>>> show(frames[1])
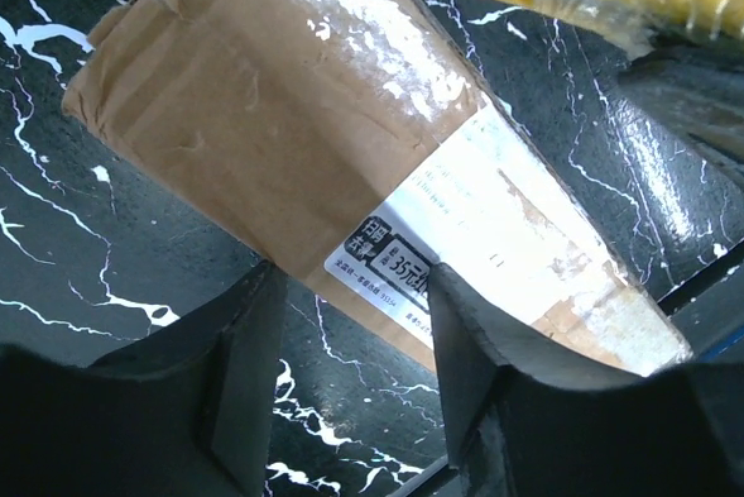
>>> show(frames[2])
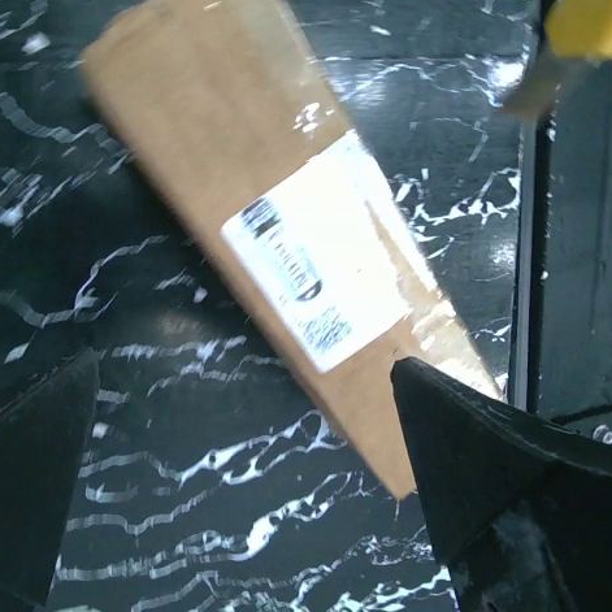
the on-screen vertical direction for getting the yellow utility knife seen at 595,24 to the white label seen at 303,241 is down
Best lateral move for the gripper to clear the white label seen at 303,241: left.
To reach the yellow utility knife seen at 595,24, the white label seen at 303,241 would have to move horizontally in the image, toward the right.
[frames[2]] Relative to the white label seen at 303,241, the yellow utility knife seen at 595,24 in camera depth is closer.
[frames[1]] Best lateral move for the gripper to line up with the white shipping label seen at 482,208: right.
